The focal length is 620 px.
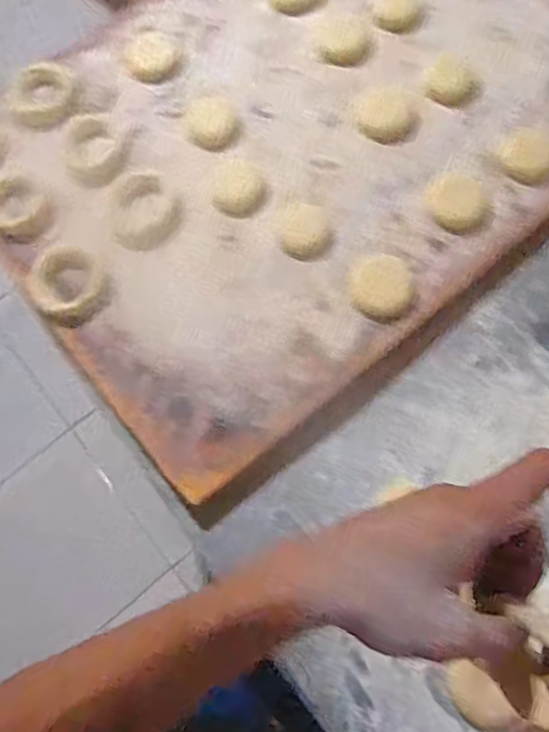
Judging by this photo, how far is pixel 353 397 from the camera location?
1.583 feet

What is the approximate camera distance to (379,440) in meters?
0.480

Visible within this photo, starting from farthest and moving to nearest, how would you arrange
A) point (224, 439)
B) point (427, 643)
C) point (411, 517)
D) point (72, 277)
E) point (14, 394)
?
point (14, 394), point (72, 277), point (224, 439), point (411, 517), point (427, 643)

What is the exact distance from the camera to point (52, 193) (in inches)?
22.06

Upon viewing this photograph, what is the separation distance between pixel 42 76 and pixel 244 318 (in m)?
0.312

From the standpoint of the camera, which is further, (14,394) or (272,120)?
(14,394)

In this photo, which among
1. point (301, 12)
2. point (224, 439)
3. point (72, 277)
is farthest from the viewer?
point (301, 12)

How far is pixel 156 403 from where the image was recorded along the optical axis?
0.493m

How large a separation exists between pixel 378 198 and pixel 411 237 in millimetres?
46

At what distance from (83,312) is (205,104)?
0.738ft

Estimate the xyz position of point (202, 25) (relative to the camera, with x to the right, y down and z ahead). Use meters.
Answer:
(-0.067, -0.329, 0.603)

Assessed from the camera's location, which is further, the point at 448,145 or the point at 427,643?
the point at 448,145

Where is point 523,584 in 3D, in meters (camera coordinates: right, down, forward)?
(0.122, 0.106, 0.294)

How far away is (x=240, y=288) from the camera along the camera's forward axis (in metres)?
0.511

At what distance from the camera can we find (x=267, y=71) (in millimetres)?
577

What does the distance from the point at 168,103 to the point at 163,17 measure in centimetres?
10.0

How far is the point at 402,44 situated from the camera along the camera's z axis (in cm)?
56.7

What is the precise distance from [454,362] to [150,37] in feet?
1.390

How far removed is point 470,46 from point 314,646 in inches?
20.88

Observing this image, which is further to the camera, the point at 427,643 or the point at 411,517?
the point at 411,517

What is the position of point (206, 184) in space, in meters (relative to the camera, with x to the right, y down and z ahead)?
(-0.058, -0.159, 0.545)

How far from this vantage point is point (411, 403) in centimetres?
48.6

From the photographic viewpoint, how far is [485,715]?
0.404 meters
